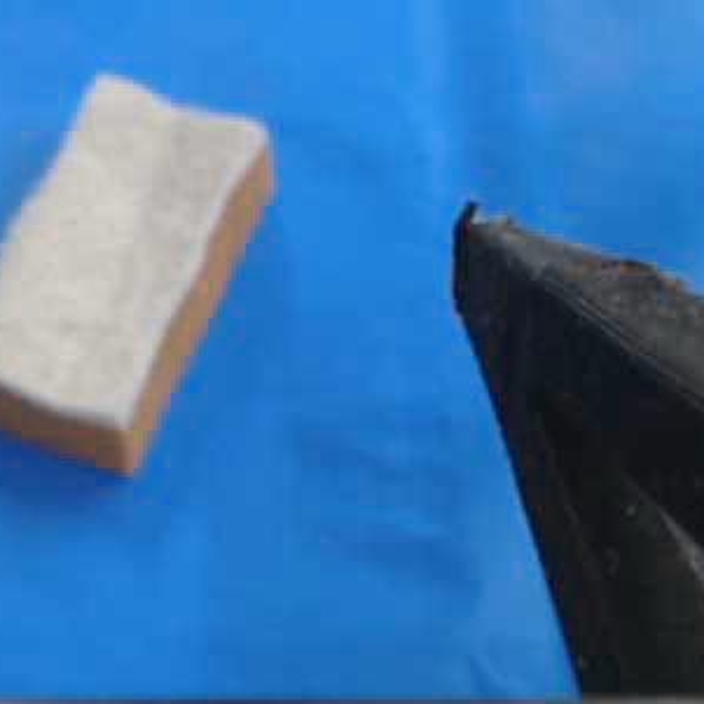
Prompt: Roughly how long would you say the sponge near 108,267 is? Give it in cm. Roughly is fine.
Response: 11

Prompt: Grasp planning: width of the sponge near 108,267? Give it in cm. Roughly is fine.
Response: 6

